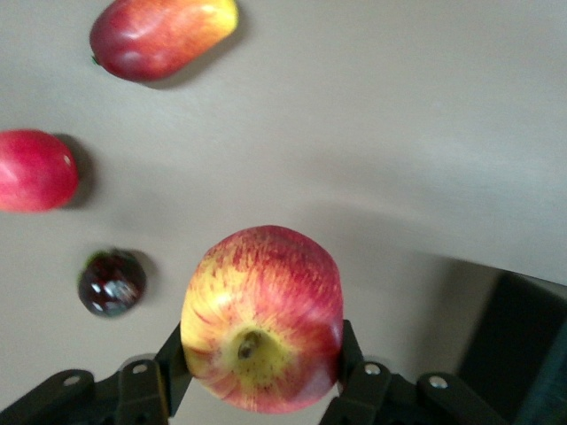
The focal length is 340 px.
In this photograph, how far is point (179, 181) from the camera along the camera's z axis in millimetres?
336

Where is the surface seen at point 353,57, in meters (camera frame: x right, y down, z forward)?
(0.061, -0.144, 0.310)

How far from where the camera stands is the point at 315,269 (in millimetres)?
128

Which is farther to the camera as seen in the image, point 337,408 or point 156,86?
point 156,86

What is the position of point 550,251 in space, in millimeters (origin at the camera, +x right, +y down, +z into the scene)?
(270, 35, 348)

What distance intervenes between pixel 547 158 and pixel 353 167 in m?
0.187

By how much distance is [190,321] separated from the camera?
126 millimetres

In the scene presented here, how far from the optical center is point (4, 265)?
358 millimetres

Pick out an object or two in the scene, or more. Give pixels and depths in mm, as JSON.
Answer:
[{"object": "apple", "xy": [261, 318], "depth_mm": 120}]

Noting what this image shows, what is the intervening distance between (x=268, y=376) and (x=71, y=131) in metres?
0.317

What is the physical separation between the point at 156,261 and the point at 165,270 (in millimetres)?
13

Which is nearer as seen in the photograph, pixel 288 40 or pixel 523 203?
pixel 288 40

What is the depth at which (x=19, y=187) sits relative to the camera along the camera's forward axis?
27.6 centimetres

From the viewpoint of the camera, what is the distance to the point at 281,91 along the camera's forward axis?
317 millimetres

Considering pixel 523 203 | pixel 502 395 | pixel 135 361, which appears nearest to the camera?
pixel 135 361

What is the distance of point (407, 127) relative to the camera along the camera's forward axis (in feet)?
1.058

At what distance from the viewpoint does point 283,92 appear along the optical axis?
317 mm

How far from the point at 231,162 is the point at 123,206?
11.9 centimetres
